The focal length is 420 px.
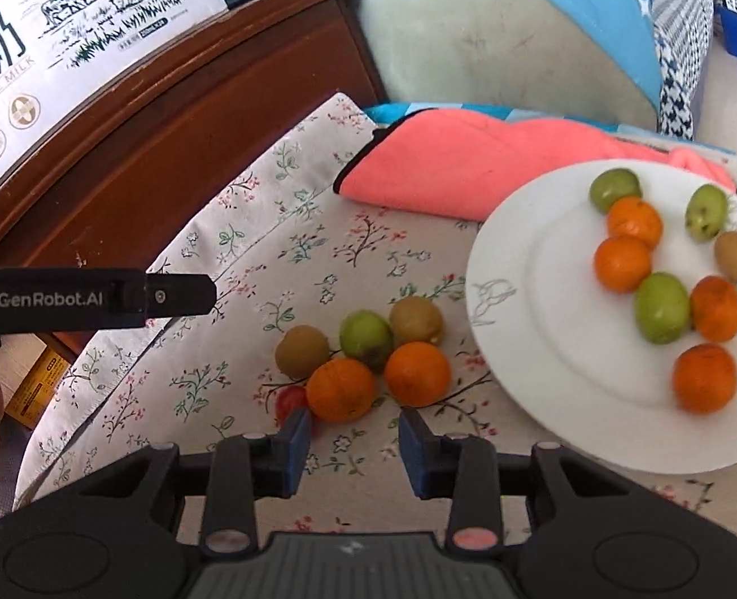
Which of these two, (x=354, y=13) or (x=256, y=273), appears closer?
(x=256, y=273)

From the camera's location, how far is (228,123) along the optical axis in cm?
35.1

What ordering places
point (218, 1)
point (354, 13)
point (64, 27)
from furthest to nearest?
point (354, 13) > point (218, 1) > point (64, 27)

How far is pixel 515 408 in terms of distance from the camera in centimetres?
17.8

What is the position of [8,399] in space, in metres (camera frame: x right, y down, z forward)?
(-0.433, 0.115, 0.356)

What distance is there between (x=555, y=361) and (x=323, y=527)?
0.428 feet

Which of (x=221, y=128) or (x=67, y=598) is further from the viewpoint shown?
(x=221, y=128)

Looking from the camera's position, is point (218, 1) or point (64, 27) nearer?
point (64, 27)

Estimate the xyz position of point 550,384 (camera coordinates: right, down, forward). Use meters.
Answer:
(0.080, 0.036, 0.169)

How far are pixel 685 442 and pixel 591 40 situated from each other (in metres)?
0.318

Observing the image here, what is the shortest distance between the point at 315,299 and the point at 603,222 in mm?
189

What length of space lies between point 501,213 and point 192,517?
25.0 cm

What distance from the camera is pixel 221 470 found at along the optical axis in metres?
0.074

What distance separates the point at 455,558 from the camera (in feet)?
0.173

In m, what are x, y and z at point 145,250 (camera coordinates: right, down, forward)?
(-0.196, -0.046, 0.333)

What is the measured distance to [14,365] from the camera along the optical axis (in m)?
0.357

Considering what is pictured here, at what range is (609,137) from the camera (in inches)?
10.27

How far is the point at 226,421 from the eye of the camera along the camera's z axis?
232 millimetres

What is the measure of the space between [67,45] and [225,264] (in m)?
0.263

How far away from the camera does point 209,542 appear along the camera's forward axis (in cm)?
5.3

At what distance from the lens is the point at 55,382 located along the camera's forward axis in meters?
0.419

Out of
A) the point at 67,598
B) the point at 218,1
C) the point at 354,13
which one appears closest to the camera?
the point at 67,598

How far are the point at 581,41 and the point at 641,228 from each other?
8.26 inches
